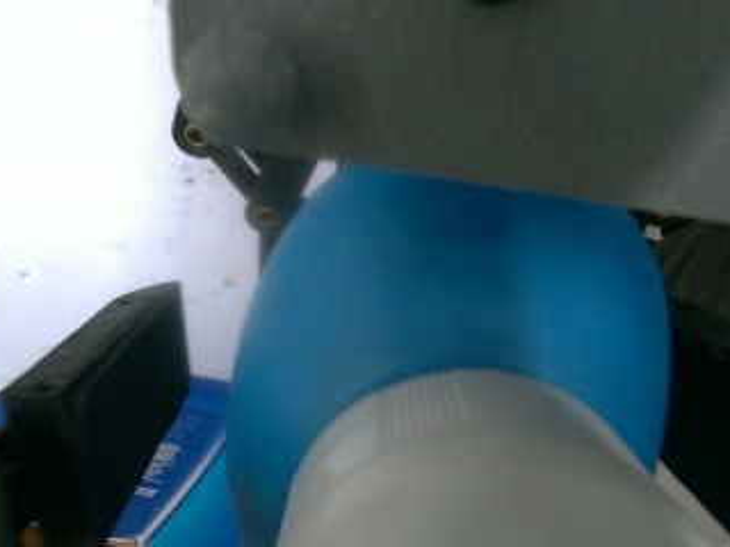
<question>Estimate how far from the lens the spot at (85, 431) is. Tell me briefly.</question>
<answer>Maybe 65 mm.</answer>
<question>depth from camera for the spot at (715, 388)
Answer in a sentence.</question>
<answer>It's 73 mm away.</answer>
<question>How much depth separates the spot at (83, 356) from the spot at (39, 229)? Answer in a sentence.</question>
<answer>The spot at (39, 229) is farther by 277 mm.</answer>
